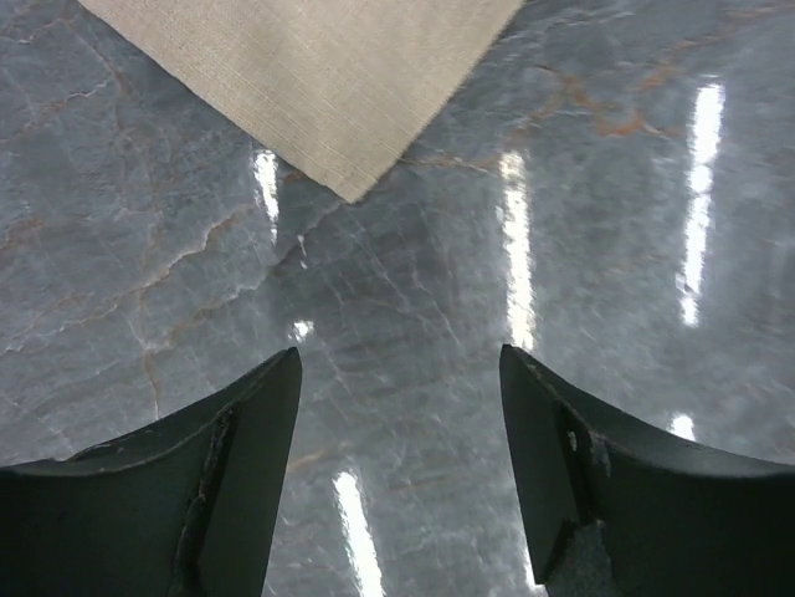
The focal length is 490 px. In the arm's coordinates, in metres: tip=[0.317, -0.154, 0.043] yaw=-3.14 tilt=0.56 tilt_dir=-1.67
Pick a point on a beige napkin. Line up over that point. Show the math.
Beige napkin: pixel (336, 81)
Spot straight below the gripper: (394, 322)
Gap right in the image ≈ -0.017 m
Gap up in the image ≈ 0.082 m
Image right, in the arm's axes = (cos(yaw), sin(yaw)) = (cos(-3.14), sin(-3.14)) = (-1.000, -0.002)
Image up, in the arm's axes = (-sin(yaw), cos(yaw)) = (0.002, -1.000)
Move = gap right × image right + gap up × image up = -0.017 × (-1.000, -0.002) + 0.082 × (0.002, -1.000) = (0.017, -0.082) m
Target = tip + move = (0.317, -0.154) + (0.017, -0.082) = (0.334, -0.236) m
Distance to move = √(0.017² + (-0.082)²) = 0.084 m
Already lined up (within 0.02 m)? 0.084 ≥ 0.02, so no
